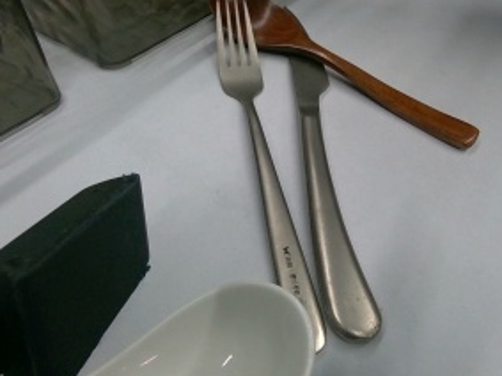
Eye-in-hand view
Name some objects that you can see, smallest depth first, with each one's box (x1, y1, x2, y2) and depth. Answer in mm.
white ceramic spoon: [92, 284, 314, 376], 120 mm
silver butter knife: [289, 57, 381, 342], 134 mm
silver metal fork: [215, 0, 325, 351], 219 mm

